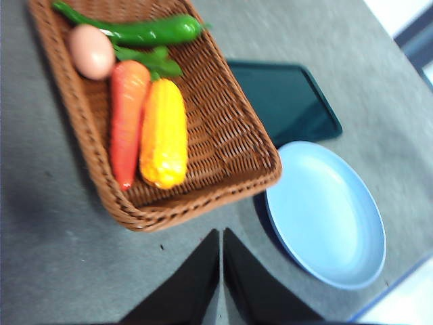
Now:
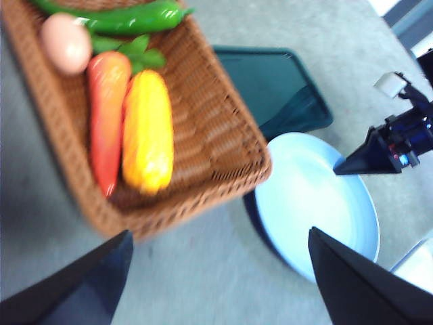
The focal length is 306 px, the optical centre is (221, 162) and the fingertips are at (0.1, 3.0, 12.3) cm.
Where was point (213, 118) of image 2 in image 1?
[225, 125]
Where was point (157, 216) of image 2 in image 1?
[171, 210]
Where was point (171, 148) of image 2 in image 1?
[185, 150]
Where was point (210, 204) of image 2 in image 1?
[222, 201]
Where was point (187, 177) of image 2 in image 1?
[200, 177]
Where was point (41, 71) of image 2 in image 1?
[68, 74]
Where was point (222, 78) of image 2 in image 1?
[234, 88]
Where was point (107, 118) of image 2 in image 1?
[127, 120]
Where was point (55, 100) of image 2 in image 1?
[80, 101]
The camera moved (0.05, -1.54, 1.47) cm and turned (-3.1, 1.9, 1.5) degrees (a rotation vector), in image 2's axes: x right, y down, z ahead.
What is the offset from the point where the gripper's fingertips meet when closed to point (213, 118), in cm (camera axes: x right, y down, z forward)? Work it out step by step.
Same point in image 1: (225, 125)
Lens distortion: small, but the parallax is too slight for a reliable depth
Depth by eye ≈ 36.1 cm
Right of the camera = (x - centre x) * depth / focal length = (213 - 221) * 36.1 / 306 = -0.9 cm
Down from the camera = (y - centre y) * depth / focal length = (118 - 162) * 36.1 / 306 = -5.2 cm
Offset = (right, down, depth) - fingertips = (-0.9, -5.2, 36.1) - (0.1, 3.0, 12.3) = (-1.0, -8.2, 23.8) cm
Between the fingers? no
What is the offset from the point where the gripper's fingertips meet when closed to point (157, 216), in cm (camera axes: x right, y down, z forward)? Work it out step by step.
Same point in image 1: (171, 210)
Lens distortion: small
Without the rotation = (171, 210) rotated by (3.1, -1.9, -1.5) degrees = (162, 195)
Shift in y = 195 - 216 = -21 px
Pixels from centre = 195 - 162 = 33 px
Depth = (focal length * move down - pixels from centre * move ahead) / shift = (306 * (-1.54) - 33 * 1.47) / (-21) = (-471.24 - 48.51) / (-21) = -519.75 / (-21) = 24.8 cm
Right of the camera = (x - centre x) * depth / focal length = (157 - 221) * 24.8 / 306 = -5.2 cm
Down from the camera = (y - centre y) * depth / focal length = (216 - 162) * 24.8 / 306 = 4.4 cm
Offset = (right, down, depth) - fingertips = (-5.2, 4.4, 24.8) - (0.1, 3.0, 12.3) = (-5.3, 1.4, 12.5) cm
Between the fingers? no
